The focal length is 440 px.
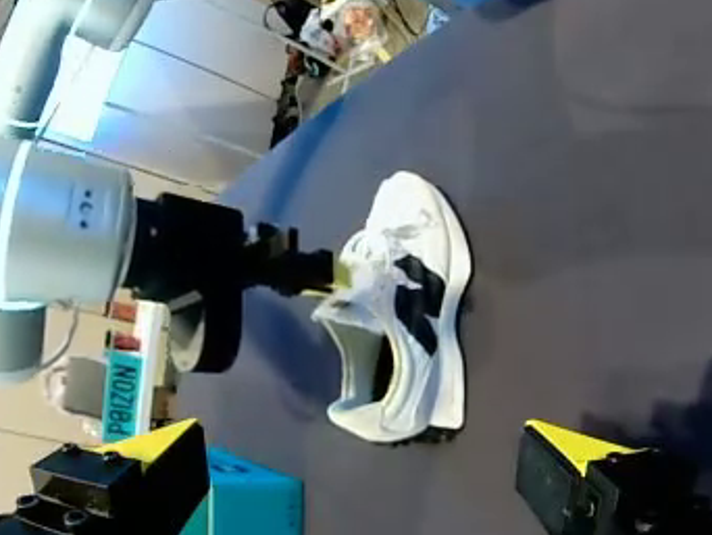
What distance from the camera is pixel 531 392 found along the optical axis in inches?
13.93

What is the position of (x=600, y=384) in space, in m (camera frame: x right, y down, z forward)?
(0.195, 0.094, 0.305)

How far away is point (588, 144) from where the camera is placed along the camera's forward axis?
358 millimetres

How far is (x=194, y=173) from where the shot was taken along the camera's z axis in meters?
2.38

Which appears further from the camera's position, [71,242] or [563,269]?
[563,269]

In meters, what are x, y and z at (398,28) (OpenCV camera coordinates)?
(0.223, -1.277, 2.097)

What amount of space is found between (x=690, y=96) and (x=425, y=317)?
1.050 feet

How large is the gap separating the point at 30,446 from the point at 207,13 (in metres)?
2.91

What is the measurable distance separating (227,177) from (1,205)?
245.4cm

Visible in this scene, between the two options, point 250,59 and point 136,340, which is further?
point 250,59

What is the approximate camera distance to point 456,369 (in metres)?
0.41

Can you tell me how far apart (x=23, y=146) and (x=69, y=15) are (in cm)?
43.0

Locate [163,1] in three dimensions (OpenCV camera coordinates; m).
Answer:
(-1.266, -1.729, 2.289)

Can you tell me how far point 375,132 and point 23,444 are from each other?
2.52 meters

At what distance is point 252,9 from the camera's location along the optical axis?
2.71 metres

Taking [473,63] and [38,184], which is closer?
[38,184]

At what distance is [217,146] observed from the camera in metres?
2.49

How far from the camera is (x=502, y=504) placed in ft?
1.12

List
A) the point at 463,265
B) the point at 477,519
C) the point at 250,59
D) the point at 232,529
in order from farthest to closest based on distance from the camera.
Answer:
1. the point at 250,59
2. the point at 232,529
3. the point at 463,265
4. the point at 477,519

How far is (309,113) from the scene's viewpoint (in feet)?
8.66

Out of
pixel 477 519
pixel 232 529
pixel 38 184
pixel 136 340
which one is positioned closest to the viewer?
pixel 38 184

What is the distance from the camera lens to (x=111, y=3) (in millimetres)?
455

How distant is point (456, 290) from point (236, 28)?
115.02 inches
